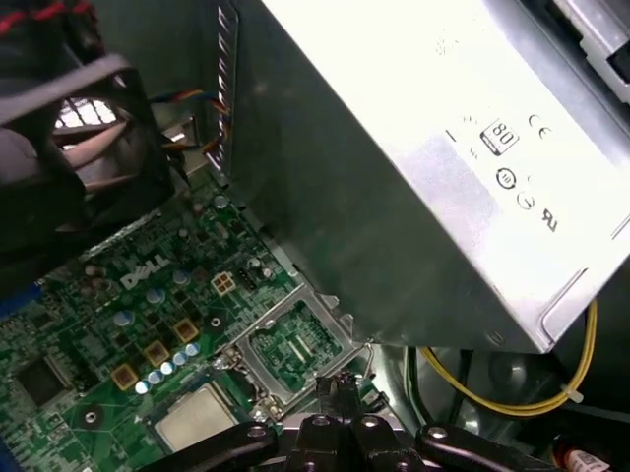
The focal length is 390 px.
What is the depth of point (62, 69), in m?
0.091
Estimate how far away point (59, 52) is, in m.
0.091
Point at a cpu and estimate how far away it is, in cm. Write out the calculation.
Position in the image: (198, 422)
Opposite edges: (161, 434), (225, 401)
Size in the image = √((225 - 161)² + (434 - 401)²) = 72 px
Actual size ≈ 3.5 cm
Distance from the camera = focal length × actual size / size in the image = 390 × 3.5 / 72 = 19.0 cm
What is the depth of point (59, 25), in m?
0.090
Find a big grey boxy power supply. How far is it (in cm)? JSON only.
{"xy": [423, 196], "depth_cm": 10.3}
